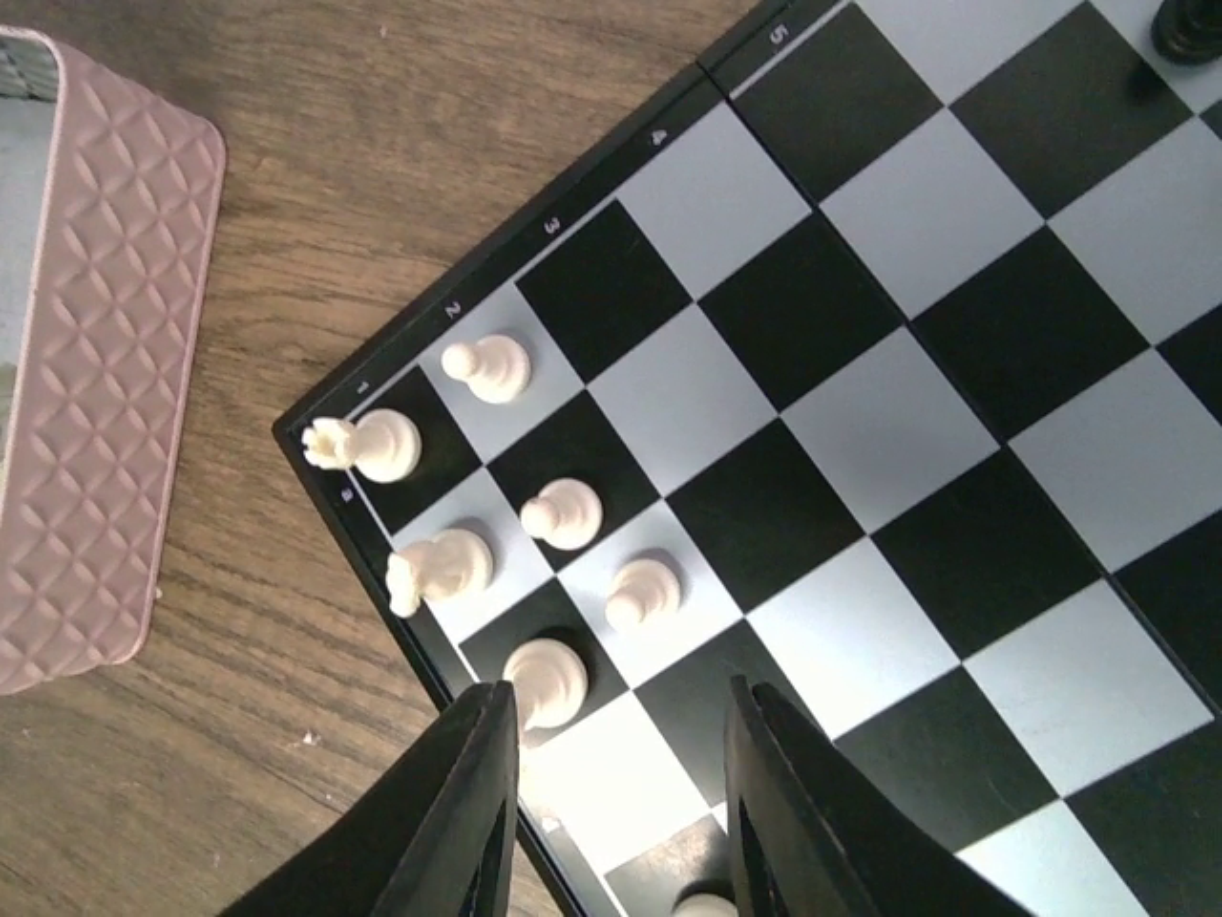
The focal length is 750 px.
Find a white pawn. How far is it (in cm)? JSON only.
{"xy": [493, 363], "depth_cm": 16.8}
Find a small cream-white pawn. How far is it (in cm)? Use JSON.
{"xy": [646, 593], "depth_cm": 15.7}
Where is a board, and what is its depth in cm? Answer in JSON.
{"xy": [863, 314], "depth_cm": 15.7}
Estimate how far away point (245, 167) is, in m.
0.221
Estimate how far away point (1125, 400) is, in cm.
14.4
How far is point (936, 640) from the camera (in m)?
0.153
